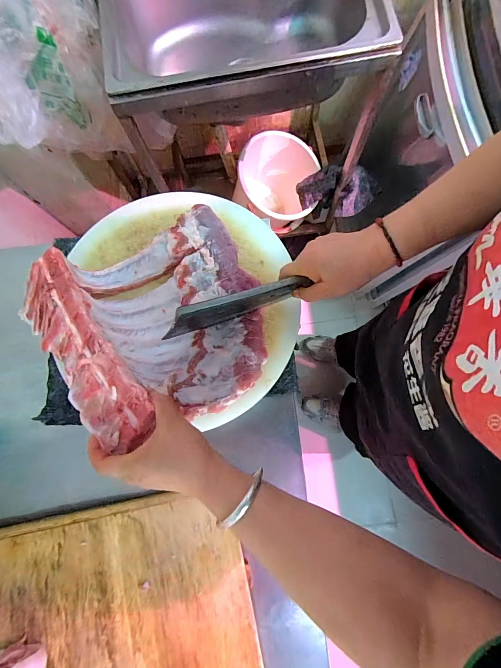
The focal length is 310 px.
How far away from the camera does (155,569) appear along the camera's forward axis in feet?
1.49

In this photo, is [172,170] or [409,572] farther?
[172,170]

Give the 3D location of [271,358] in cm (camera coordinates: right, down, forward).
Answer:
(3.2, 3.8, 47.7)

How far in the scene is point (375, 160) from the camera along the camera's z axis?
1.19 metres

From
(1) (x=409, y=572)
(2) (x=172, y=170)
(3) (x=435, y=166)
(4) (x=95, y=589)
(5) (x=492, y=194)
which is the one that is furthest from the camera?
(2) (x=172, y=170)

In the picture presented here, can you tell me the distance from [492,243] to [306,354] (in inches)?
40.85

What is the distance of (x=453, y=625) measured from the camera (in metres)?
0.21

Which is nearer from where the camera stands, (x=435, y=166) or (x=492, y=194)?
(x=492, y=194)

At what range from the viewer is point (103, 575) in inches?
17.89

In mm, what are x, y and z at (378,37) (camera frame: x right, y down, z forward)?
(244, -564, 588)

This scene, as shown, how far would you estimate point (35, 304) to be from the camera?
1.416 ft

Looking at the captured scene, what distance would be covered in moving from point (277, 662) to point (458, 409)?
1.715ft

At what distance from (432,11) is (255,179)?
0.71 meters

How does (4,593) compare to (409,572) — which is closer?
(409,572)

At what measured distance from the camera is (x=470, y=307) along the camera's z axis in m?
0.21

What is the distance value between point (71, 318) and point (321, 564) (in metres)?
0.38

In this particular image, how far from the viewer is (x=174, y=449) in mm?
323

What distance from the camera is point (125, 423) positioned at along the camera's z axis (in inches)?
13.96

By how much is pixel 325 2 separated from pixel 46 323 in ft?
3.10

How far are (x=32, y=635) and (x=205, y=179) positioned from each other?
1.47m

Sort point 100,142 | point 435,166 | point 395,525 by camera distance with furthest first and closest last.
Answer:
point 395,525 → point 435,166 → point 100,142

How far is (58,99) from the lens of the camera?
0.67 metres

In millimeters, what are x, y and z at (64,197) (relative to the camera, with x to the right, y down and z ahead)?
(-668, -490, 1111)
